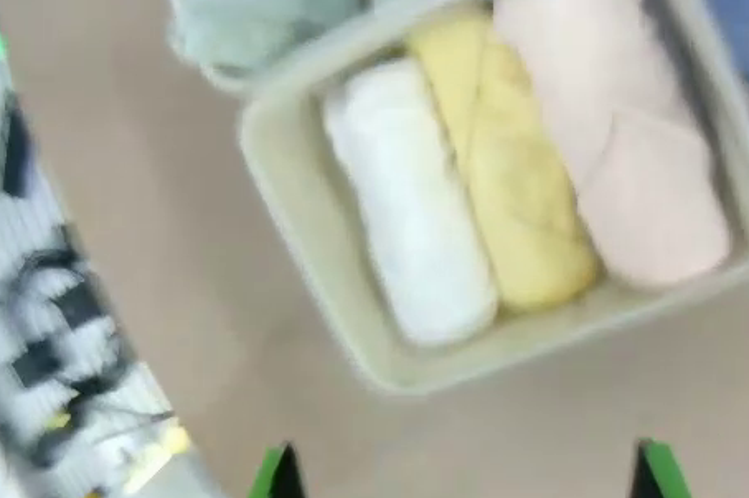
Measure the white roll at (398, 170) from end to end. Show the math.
Actual span ≈ 20.2 cm
Opposite edges: (364, 71), (458, 342)
Span in pixels = √((458 - 364)² + (342 - 71)²) = 287 px
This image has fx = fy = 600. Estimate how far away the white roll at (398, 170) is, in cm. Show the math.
Distance from the camera = focal length · actual span / span in pixels = 600 · 20.2 / 287 = 42.2 cm
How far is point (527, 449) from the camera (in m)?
0.553
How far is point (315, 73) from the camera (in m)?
0.334
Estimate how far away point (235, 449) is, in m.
0.596
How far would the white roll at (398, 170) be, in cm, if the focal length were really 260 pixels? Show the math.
Distance from the camera = focal length · actual span / span in pixels = 260 · 20.2 / 287 = 18.3 cm
